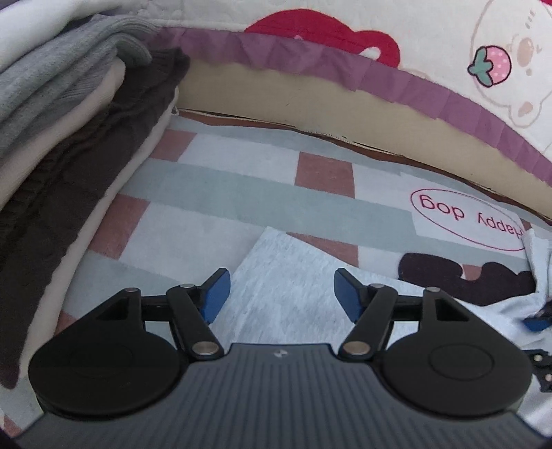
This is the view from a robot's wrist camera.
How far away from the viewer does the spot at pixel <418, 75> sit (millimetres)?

271mm

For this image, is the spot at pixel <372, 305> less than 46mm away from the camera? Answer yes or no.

no

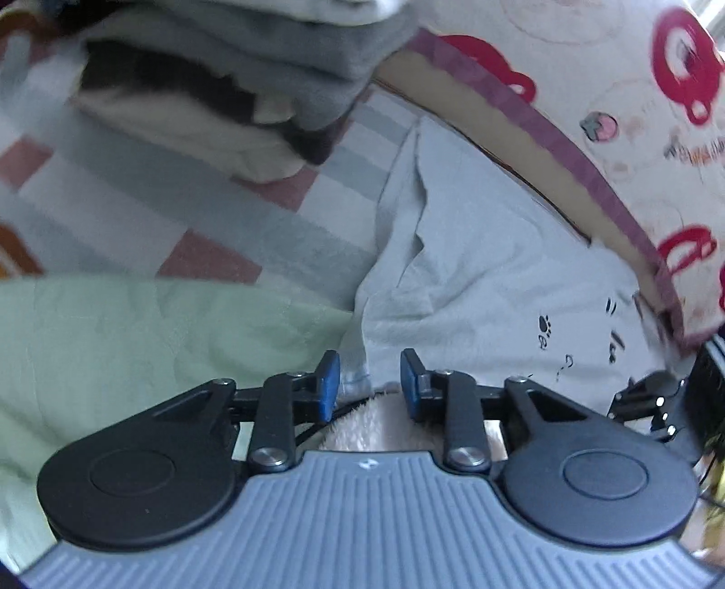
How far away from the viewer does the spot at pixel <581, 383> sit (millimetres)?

343mm

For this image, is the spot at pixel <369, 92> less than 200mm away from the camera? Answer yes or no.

no

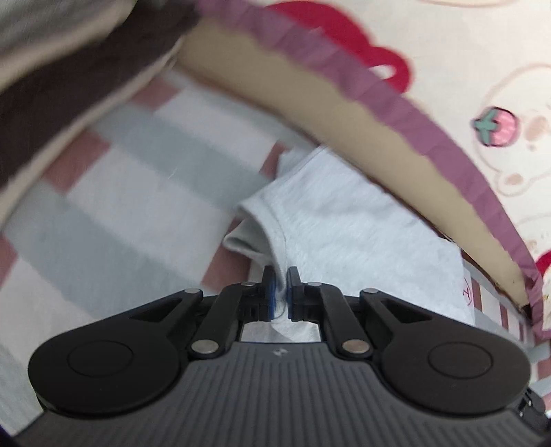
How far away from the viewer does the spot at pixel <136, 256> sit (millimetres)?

156mm

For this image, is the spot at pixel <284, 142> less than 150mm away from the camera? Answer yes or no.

no

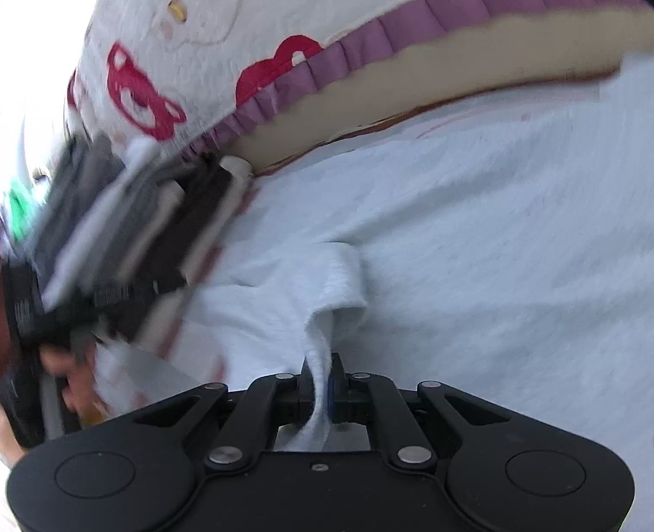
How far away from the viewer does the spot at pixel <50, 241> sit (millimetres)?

312mm

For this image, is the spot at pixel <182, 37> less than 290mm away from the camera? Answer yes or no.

no

